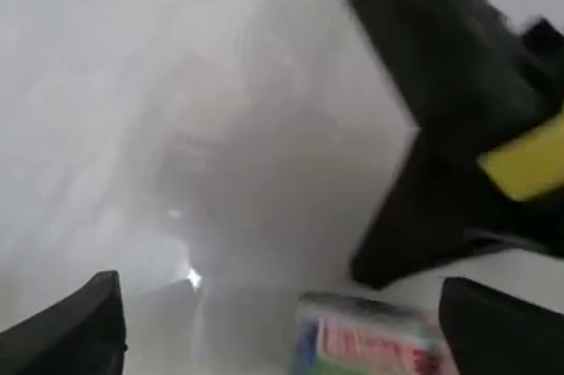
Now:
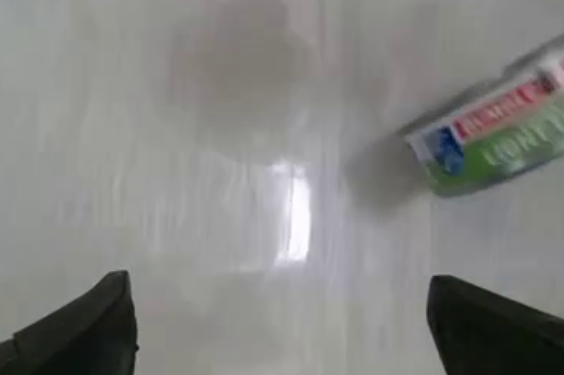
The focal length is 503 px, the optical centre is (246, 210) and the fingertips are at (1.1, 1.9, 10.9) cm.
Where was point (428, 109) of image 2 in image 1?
[338, 292]
